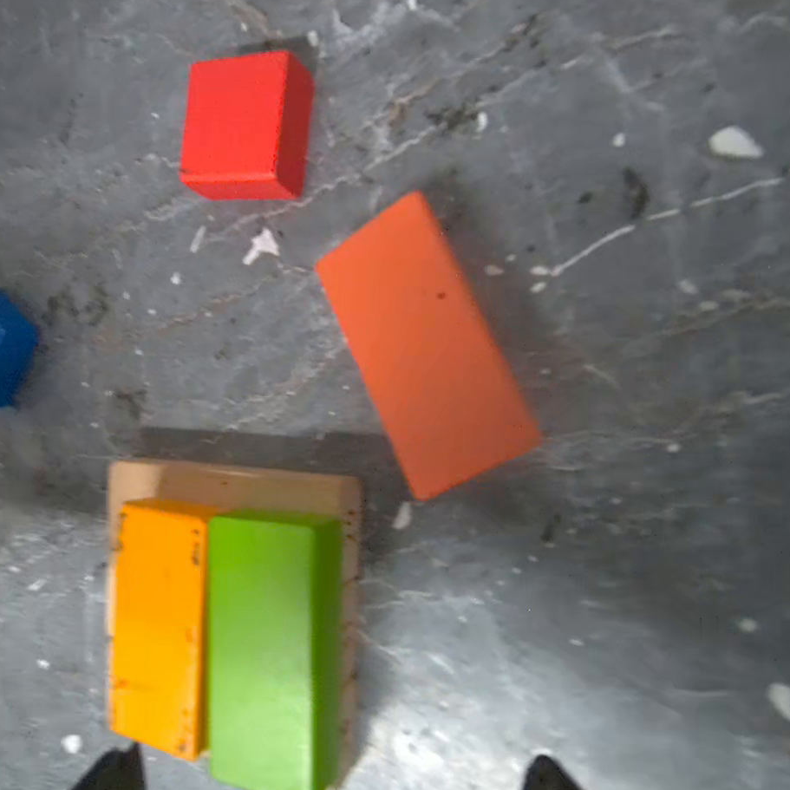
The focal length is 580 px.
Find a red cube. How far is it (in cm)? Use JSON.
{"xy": [247, 93], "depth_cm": 14.7}
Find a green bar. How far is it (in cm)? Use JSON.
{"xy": [276, 551], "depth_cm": 13.3}
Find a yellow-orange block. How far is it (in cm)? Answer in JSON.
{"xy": [154, 696], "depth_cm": 15.1}
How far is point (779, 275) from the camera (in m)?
0.12
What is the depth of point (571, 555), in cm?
13.2
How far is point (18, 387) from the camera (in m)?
0.21
